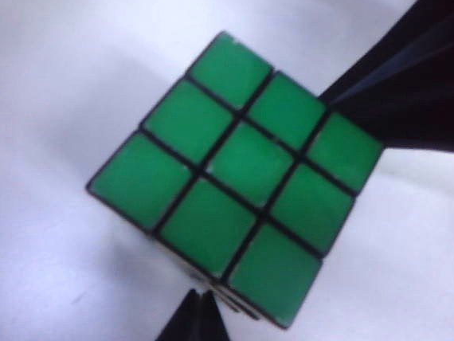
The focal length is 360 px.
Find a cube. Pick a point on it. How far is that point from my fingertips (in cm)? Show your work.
Where the fingertips would meet: at (199, 295), depth: about 9.5 cm
Cube: at (241, 173), depth: about 8.4 cm
Forward = object depth - fingertip depth = 8.4 - 9.5 = -1.1 cm
Right of the fingertips: about 1.1 cm
Down from the fingertips: about -3.3 cm
Distance = sqrt(forward^2 + right^2 + down^2) = sqrt((-1.1)^2 + 1.1^2 + (-3.3)^2) = 3.6 cm
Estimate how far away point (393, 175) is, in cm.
16.4
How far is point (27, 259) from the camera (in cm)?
12.2
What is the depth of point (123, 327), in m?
0.122
